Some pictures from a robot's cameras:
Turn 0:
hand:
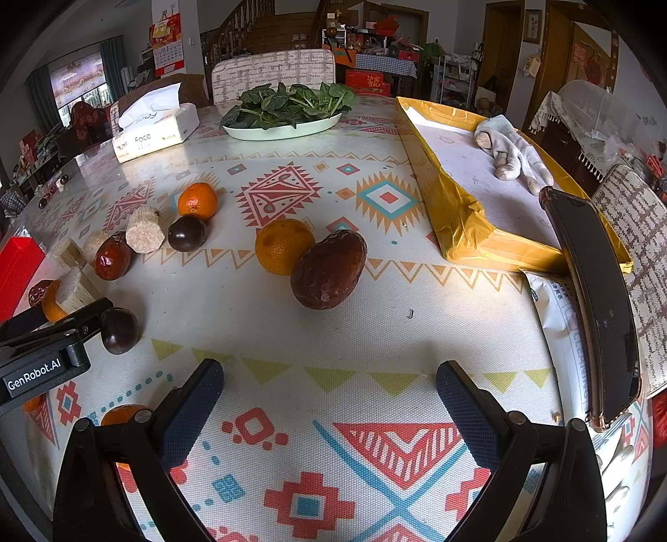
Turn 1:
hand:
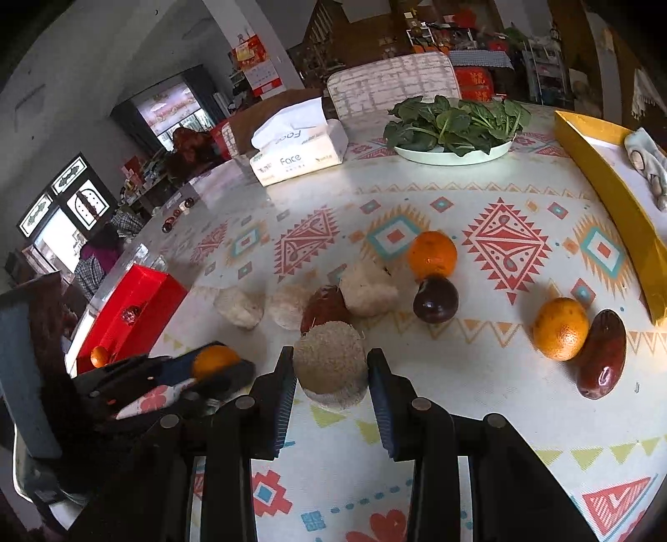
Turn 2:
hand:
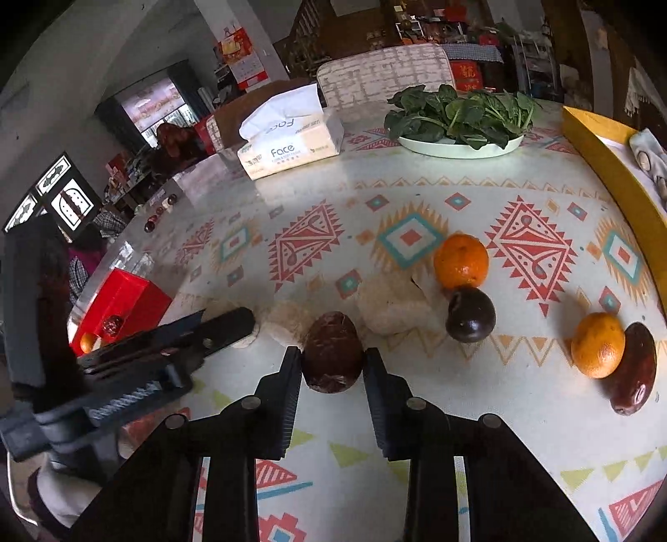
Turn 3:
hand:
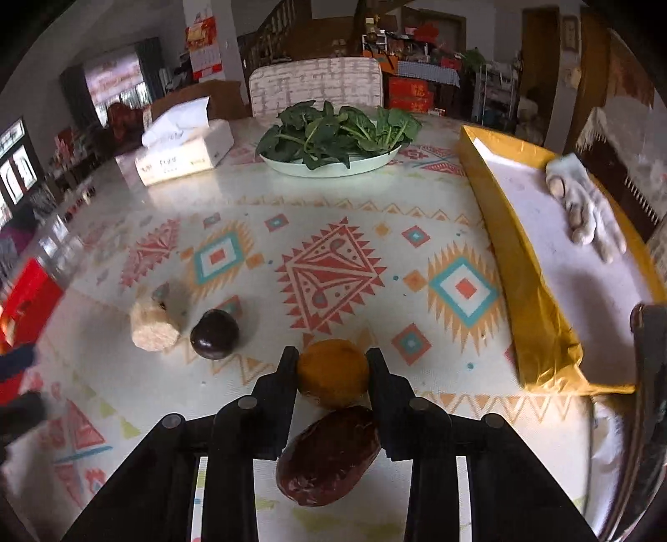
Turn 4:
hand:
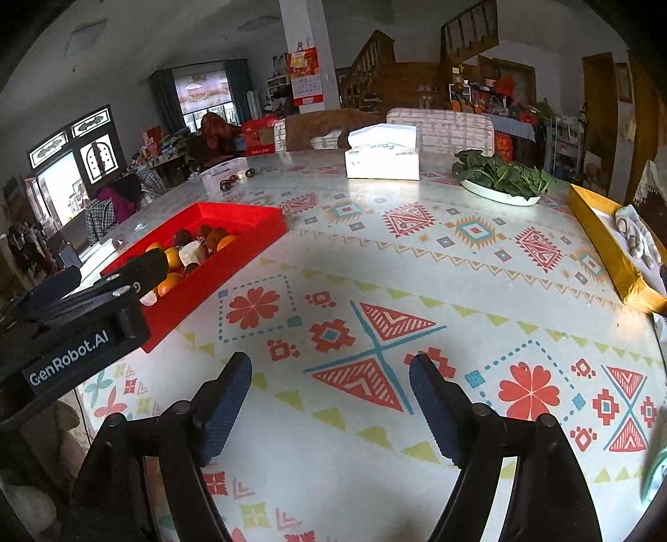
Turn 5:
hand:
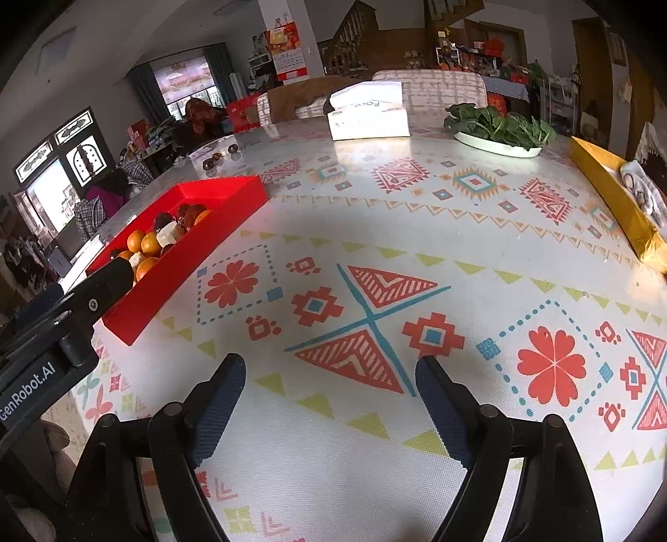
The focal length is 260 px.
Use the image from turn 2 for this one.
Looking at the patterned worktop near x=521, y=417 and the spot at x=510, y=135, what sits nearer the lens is the patterned worktop near x=521, y=417.
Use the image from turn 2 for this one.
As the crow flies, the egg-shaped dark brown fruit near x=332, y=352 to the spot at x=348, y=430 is 4.3 centimeters.
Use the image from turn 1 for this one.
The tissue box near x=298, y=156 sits 32.9 centimeters from the camera.
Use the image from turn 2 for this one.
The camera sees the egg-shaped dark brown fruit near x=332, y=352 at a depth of 11.1 centimeters.
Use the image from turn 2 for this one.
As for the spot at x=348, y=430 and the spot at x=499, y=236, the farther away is the spot at x=499, y=236.
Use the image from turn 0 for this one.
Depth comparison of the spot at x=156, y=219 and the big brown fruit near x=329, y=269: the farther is the spot at x=156, y=219.
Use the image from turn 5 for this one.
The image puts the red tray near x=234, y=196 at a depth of 24.8 centimeters.
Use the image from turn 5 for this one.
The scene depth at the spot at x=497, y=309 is 13.6 centimeters.
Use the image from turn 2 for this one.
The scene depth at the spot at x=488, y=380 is 10.2 centimeters.
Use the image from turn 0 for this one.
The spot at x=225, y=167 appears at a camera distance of 23.5 centimeters.
